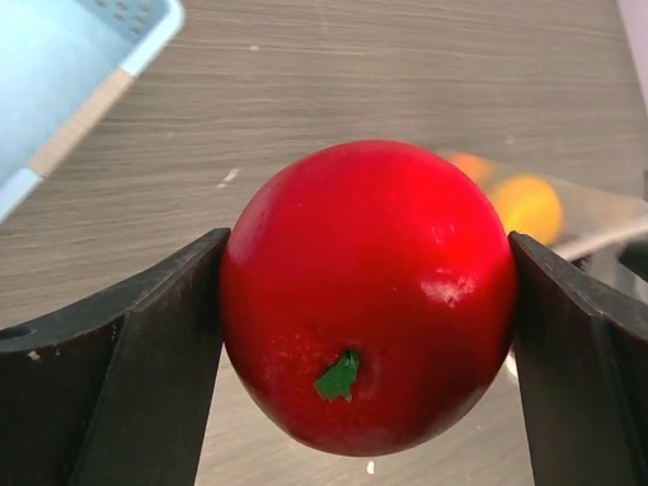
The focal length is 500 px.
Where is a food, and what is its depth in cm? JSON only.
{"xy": [367, 277], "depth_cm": 10.1}
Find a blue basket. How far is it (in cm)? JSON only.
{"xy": [65, 17], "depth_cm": 36.7}
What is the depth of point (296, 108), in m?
0.454
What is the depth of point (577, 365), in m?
0.091
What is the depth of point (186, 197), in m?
0.386
